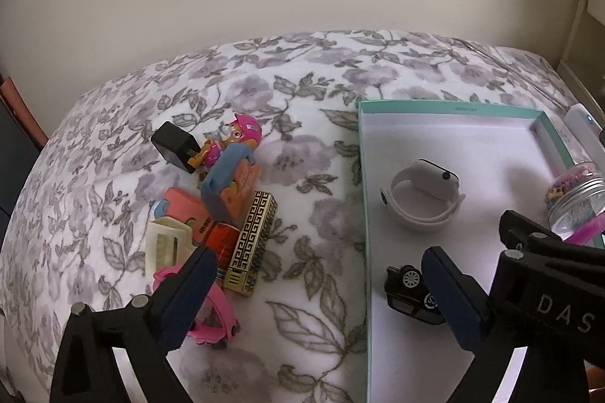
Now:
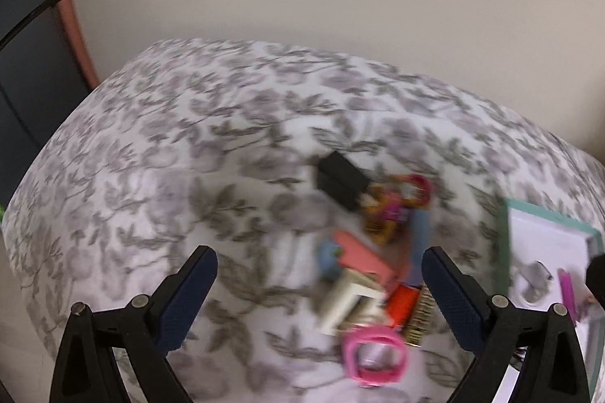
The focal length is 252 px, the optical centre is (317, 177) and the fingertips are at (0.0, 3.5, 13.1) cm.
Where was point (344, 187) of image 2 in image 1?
[170, 150]
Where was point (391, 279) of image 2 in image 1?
[207, 220]
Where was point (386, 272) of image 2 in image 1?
[202, 214]
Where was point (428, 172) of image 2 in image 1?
[272, 113]
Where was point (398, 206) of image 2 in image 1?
[218, 150]
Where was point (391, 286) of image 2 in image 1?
[207, 227]
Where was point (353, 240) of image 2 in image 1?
[179, 193]
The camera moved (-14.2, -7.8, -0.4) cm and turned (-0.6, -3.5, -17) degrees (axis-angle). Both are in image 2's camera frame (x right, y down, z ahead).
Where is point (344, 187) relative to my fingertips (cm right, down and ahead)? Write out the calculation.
In image 1: (170, 150)
Lens distortion: too large to triangulate
Estimated depth ≈ 22.6 cm
Right of the camera = (x − centre x) × depth / focal length = (344 − 317) × 22.6 / 252 = 2.4 cm
Down from the camera = (y − centre y) × depth / focal length = (187 − 177) × 22.6 / 252 = 0.9 cm
Offset = (right, down, depth) − fingertips = (2.4, 0.9, 22.6) − (0.0, 3.5, 13.1) = (2.4, -2.6, 9.5) cm
Between the fingers? no
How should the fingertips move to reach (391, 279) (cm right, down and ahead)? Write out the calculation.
In image 1: (207, 220)
Lens distortion: too large to triangulate
Estimated depth ≈ 19.1 cm
Right of the camera ≈ 6.1 cm
Down from the camera ≈ 8.4 cm
Offset = (right, down, depth) − fingertips = (6.1, 8.4, 19.1) − (0.0, 3.5, 13.1) = (6.1, 4.9, 6.0) cm
Between the fingers? no
